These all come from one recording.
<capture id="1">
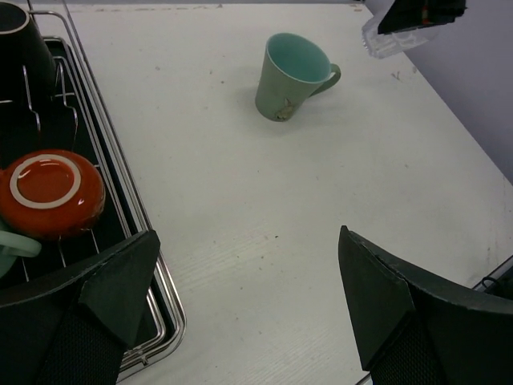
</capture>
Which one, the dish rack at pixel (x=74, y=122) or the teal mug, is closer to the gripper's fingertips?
the dish rack

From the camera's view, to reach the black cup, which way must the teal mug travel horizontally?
left

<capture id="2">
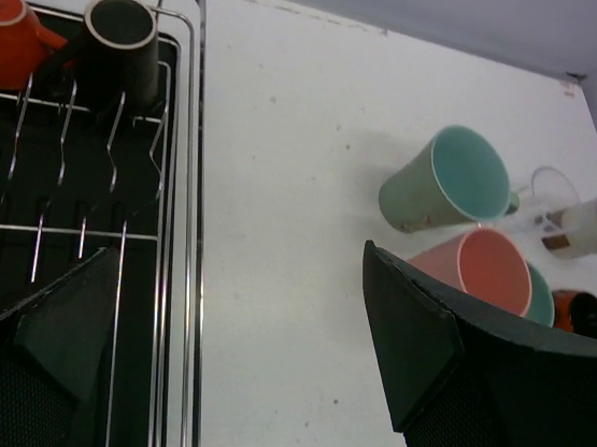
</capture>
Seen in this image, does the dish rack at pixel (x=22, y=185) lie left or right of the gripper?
left

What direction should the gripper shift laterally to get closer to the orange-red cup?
left

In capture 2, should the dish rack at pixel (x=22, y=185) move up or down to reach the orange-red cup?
up

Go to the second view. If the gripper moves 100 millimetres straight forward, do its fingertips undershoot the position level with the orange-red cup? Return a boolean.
true

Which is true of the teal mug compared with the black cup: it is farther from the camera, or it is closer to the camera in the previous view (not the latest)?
farther

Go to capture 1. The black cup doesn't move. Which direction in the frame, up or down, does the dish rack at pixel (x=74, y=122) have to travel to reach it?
up

